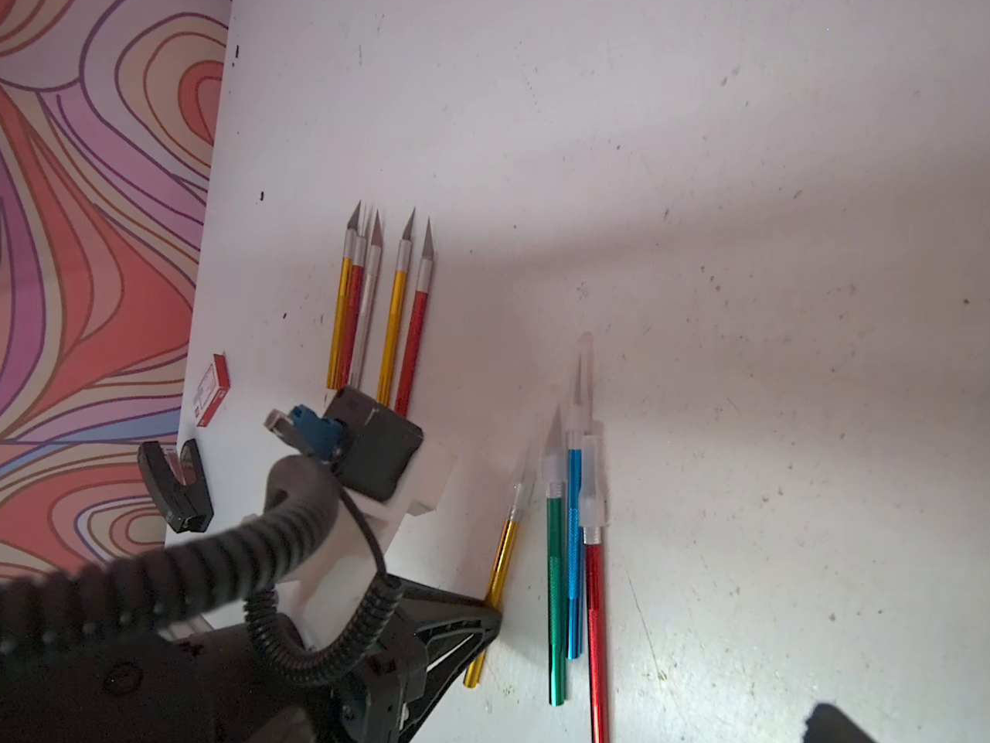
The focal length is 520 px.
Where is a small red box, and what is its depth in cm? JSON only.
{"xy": [213, 387], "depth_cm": 52.8}
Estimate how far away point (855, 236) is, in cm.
19.2
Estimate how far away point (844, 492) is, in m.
0.189
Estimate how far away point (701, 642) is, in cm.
21.8
